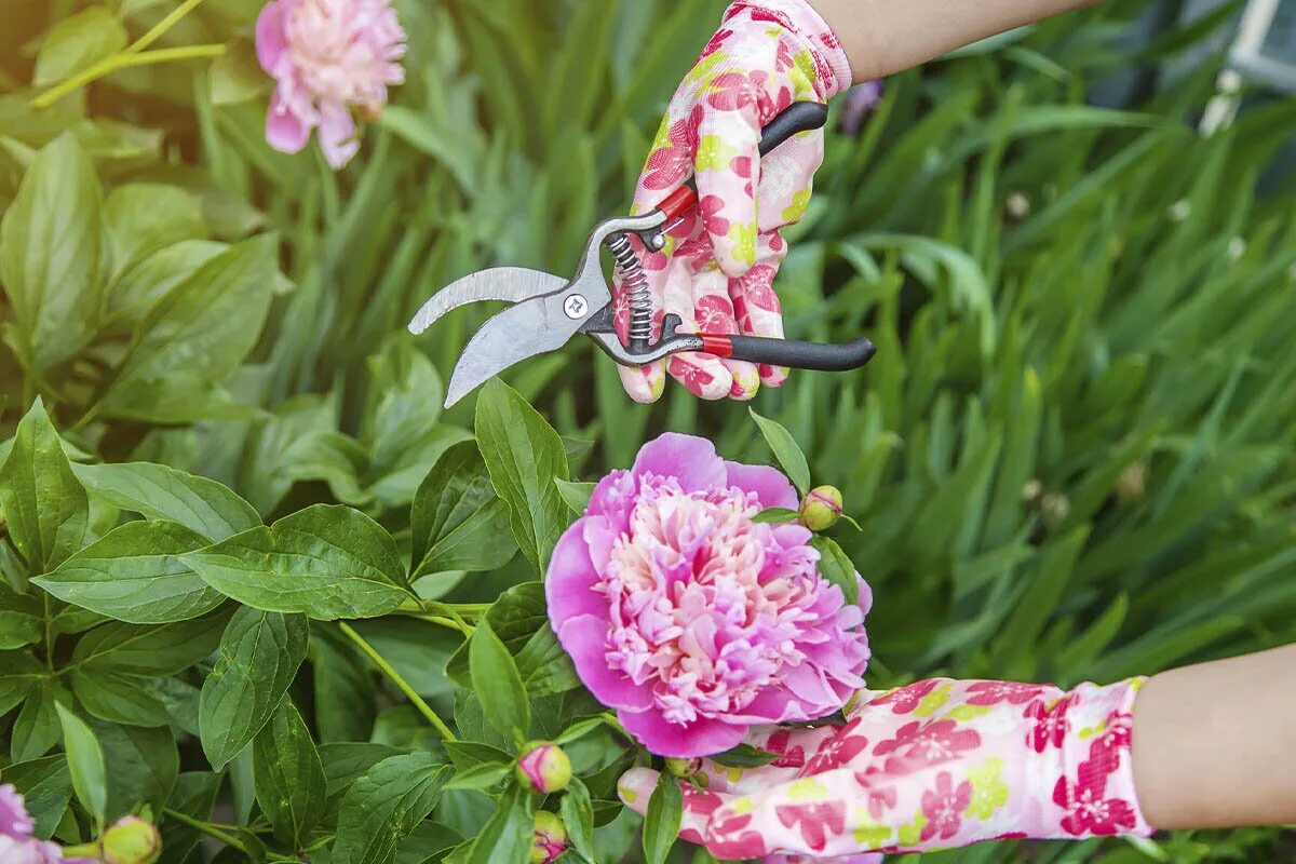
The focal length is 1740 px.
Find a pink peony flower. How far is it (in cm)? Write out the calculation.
Position in the image: (701, 603)
Opposite edges: (595, 488), (812, 719)
Size in the image = √((812 − 595)² + (719 − 488)²) = 317 px
Physical size ≈ 12.5 cm
Distance = focal length × physical size ÷ size in the image = 1740 × 12.5 ÷ 317 = 68.6 cm
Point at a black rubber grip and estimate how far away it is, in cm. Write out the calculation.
Position in the image: (804, 352)
Opposite edges: (733, 349), (873, 355)
Size in the image = √((873 − 733)² + (355 − 349)²) = 140 px
Physical size ≈ 7.0 cm
Distance = focal length × physical size ÷ size in the image = 1740 × 7.0 ÷ 140 = 87.0 cm
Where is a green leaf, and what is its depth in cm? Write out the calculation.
Position in the image: (309, 566)
Opposite edges: (184, 561), (402, 566)
Size in the image = √((402 − 184)² + (566 − 561)²) = 218 px
Physical size ≈ 8.8 cm
Distance = focal length × physical size ÷ size in the image = 1740 × 8.8 ÷ 218 = 70.2 cm
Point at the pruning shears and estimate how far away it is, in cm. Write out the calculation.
Position in the image: (592, 300)
Opposite edges: (414, 332), (868, 339)
Size in the image = √((868 − 414)² + (339 − 332)²) = 454 px
Physical size ≈ 22.0 cm
Distance = focal length × physical size ÷ size in the image = 1740 × 22.0 ÷ 454 = 84.3 cm
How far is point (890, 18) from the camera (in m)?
1.068
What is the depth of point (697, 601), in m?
0.680
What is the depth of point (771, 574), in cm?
70.1
